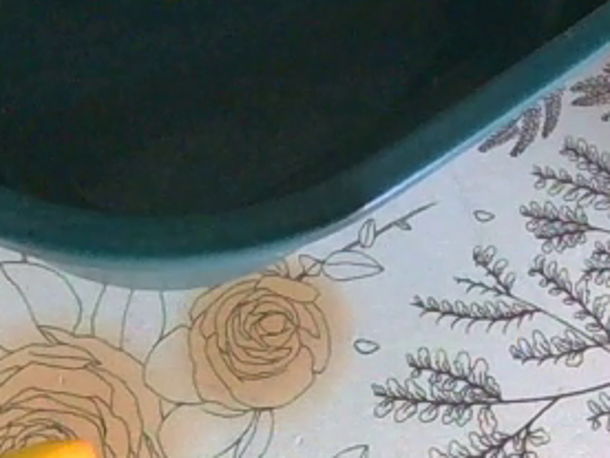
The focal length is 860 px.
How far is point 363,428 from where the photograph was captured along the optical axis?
164 millimetres

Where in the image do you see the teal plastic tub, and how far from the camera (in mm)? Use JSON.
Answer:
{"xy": [255, 231], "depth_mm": 103}

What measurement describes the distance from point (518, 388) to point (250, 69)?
0.084 metres

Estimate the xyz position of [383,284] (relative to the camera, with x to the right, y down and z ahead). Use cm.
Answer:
(1.6, 1.1, 17.3)

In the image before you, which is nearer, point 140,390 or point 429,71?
point 140,390

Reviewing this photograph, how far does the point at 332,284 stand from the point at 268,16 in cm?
5.8

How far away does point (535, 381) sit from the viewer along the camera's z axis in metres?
0.171

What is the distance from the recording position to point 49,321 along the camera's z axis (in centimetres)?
16.3

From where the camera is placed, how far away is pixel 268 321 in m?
0.167

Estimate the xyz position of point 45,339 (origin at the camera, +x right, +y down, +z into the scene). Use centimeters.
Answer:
(-4.6, 1.9, 16.2)

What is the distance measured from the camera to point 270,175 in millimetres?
172

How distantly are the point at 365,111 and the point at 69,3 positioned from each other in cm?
6.3

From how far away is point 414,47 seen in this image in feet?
0.603

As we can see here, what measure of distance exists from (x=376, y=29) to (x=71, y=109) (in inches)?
2.54

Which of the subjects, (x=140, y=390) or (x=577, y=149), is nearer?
(x=140, y=390)

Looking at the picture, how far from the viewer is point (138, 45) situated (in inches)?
6.91

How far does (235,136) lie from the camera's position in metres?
0.173

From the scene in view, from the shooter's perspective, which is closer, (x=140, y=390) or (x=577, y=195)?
(x=140, y=390)
